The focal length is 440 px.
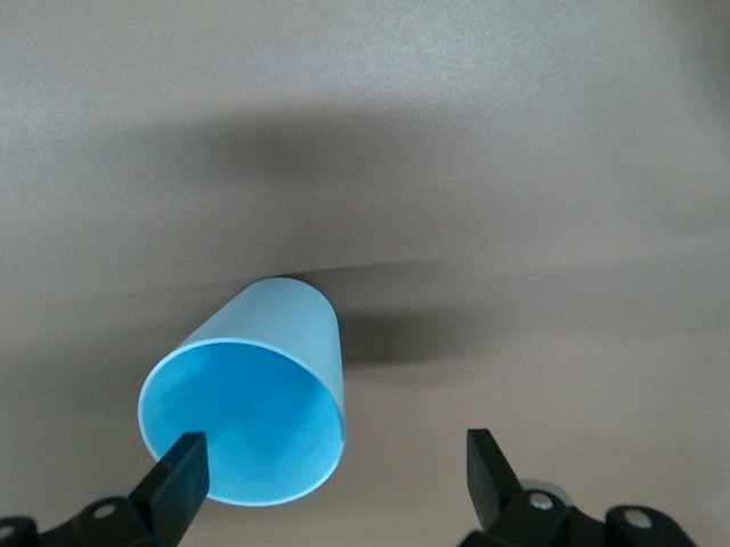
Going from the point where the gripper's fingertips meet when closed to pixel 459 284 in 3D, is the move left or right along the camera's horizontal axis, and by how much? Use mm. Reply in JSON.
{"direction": "right", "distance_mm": 57}

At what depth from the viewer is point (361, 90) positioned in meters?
0.191

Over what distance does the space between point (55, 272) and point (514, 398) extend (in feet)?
0.842

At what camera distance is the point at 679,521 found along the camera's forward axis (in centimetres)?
28.0

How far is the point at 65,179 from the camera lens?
0.686 ft

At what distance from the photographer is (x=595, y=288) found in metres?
0.222

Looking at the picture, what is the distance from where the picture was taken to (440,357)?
0.240m

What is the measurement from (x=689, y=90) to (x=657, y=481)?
0.737ft

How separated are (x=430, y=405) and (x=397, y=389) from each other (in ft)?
0.072

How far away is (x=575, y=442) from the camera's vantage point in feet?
0.848

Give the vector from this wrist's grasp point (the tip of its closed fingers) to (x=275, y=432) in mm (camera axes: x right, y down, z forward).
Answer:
(-30, 10, 32)

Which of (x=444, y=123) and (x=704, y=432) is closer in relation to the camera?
(x=444, y=123)

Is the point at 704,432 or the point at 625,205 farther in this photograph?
the point at 704,432

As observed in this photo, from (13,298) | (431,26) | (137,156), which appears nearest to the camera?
(431,26)

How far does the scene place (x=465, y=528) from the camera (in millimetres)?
288

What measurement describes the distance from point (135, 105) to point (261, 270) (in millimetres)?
94

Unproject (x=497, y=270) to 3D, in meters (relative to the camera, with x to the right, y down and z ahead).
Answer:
(0.065, -0.002, 0.220)

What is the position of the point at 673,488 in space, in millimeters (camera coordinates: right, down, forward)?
(188, 131, 269)

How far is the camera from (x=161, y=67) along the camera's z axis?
0.621 ft

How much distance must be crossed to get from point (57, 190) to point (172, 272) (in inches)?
2.57

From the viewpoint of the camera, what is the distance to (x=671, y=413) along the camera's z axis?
248 millimetres

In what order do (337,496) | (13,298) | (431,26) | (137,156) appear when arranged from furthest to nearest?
(337,496)
(13,298)
(137,156)
(431,26)

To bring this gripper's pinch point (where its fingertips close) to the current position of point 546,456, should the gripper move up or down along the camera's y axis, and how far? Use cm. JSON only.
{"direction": "down", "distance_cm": 4.9}

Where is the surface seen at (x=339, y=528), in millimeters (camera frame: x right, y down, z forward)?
(-19, 168, 291)

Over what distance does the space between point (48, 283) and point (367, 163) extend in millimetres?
179

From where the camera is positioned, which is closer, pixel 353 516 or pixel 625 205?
pixel 625 205

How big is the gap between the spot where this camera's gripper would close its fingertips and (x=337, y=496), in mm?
142
